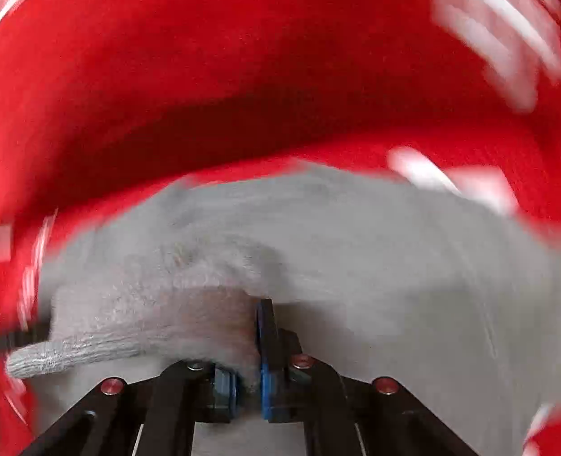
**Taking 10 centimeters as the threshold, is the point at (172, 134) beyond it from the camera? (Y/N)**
Y.

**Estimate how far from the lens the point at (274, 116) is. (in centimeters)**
Roughly 20.9 centimeters.

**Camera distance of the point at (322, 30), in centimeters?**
Roughly 14.6 centimeters.

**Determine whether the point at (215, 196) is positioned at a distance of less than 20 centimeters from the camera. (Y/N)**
N.

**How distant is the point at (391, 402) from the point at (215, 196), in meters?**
Roughly 0.221 meters.

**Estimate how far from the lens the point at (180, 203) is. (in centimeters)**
Roughly 25.0 centimeters.

